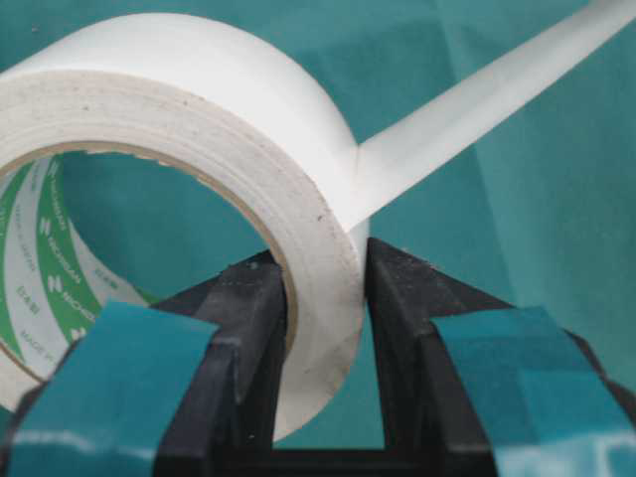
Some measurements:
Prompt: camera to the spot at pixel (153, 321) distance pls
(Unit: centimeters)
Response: 8.9

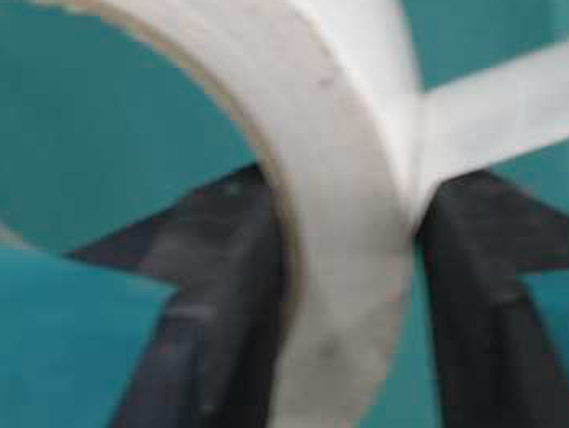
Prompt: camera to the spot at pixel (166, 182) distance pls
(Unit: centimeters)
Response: 34.0

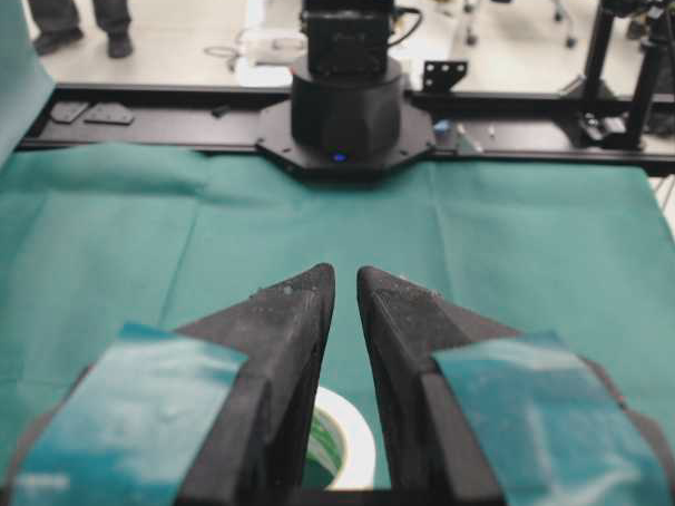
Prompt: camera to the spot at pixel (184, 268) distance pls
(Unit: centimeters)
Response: 62.9

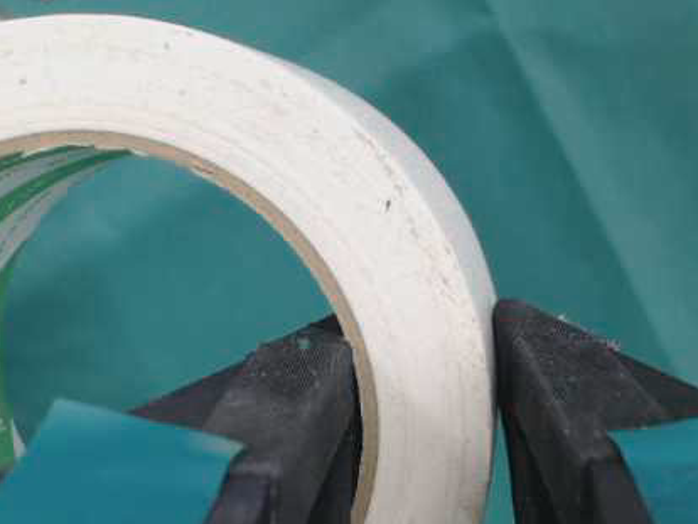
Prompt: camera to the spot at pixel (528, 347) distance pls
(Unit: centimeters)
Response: 12.3

